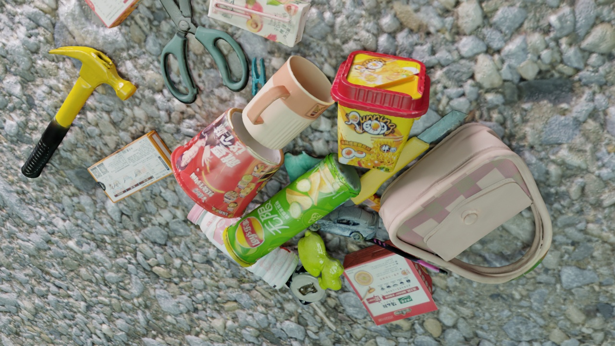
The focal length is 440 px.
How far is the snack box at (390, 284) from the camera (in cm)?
72.4
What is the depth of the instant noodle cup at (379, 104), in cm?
56.7
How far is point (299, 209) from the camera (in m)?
0.61
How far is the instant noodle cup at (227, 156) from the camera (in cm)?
63.4
